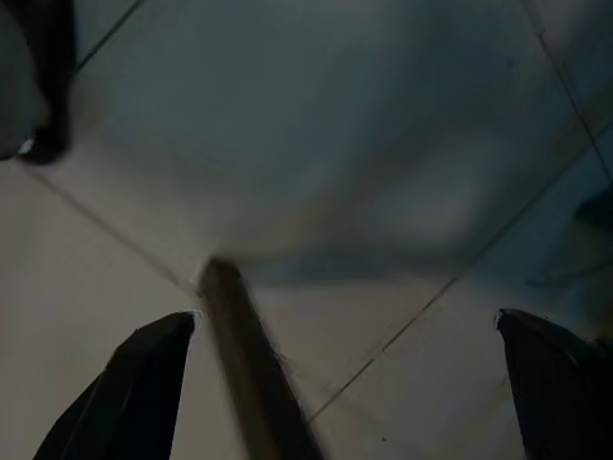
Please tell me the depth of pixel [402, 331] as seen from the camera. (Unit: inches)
36.0 inches
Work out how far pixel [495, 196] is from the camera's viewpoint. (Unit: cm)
89.1 centimetres
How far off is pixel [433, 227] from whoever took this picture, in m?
0.879 metres
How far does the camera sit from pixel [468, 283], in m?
0.923 metres
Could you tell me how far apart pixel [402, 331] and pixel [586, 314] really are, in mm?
379 millimetres
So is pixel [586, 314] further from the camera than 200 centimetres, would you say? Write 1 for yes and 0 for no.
0
